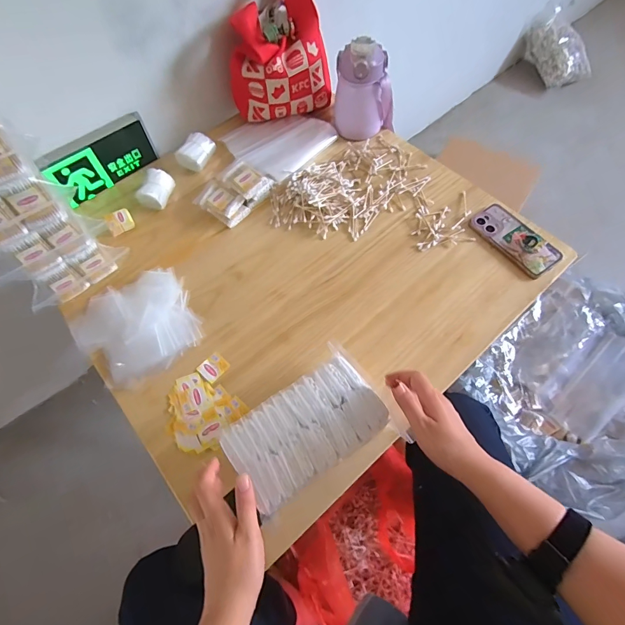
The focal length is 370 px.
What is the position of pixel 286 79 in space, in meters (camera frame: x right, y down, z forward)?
(-0.055, -0.485, 0.776)

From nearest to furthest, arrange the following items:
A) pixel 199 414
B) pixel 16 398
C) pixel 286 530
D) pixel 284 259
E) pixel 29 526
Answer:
pixel 286 530
pixel 199 414
pixel 284 259
pixel 29 526
pixel 16 398

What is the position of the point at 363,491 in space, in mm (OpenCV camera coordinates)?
(115, 403, 839)

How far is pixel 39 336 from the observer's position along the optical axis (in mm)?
1264

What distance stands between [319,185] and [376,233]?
14.7 cm

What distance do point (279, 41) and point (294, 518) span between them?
0.86 meters

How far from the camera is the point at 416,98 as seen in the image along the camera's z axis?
1688 mm

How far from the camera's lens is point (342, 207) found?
727 mm

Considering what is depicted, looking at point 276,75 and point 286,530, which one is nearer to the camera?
point 286,530

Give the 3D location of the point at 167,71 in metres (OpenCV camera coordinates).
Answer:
(-0.293, -0.486, 0.753)

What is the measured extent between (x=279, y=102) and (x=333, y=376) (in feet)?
2.06

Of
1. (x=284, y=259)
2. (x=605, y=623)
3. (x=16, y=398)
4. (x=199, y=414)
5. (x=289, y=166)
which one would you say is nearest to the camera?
(x=605, y=623)

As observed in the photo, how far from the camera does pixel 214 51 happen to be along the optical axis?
0.79 meters

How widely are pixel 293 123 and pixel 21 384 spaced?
1168mm

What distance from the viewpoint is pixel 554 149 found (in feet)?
5.52

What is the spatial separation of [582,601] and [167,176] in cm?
86.7

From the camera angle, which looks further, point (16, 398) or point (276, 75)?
point (16, 398)

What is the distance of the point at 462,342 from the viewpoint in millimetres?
612

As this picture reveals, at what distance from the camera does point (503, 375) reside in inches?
37.99

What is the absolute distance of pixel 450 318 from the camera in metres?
0.63

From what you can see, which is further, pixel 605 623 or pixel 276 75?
pixel 276 75

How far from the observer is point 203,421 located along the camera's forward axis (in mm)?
570

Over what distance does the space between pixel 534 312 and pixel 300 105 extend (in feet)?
2.65
